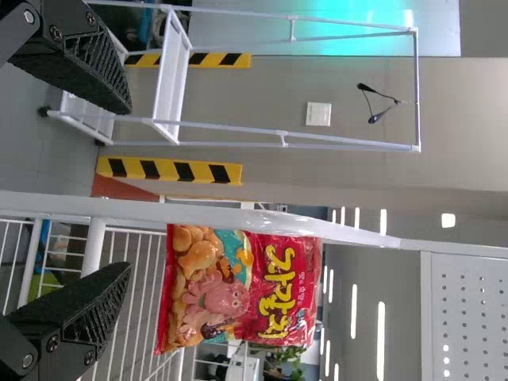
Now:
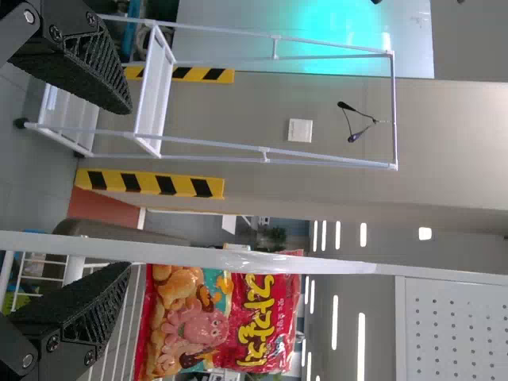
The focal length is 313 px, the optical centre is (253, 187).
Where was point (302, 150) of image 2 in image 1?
[321, 133]
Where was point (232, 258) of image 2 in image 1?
[254, 217]
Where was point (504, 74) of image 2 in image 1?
out of view
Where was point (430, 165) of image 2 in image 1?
[455, 147]
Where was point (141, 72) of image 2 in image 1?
[158, 60]
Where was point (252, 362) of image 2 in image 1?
[273, 334]
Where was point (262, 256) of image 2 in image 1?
[284, 216]
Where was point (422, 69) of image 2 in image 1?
[448, 47]
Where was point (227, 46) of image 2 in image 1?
[243, 30]
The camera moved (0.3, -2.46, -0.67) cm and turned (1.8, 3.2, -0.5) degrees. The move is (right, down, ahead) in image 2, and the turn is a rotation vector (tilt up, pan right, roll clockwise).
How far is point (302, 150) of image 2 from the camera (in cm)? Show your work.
In image 1: (321, 133)
Lens distortion: small
Without the rotation = (321, 133) rotated by (-1.8, -3.2, 0.5) degrees = (303, 144)
Parallax in y = 144 - 150 = -6 px, too small to triangulate
Depth by eye: about 157.8 cm
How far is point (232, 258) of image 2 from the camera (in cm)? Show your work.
In image 1: (254, 217)
Lens distortion: small
Without the rotation = (254, 217) rotated by (-1.8, -3.2, 0.5) degrees = (236, 227)
Parallax in y = 227 - 258 = -31 px
Pixels from centre = 227 - 187 = 40 px
Depth = (focal length * move down - pixels from centre * move ahead) / parallax = (313 * (-2.46) - 40 * (-0.67)) / (-31) = (-769.98 - (-26.8)) / (-31) = -743.18 / (-31) = 24.0 cm
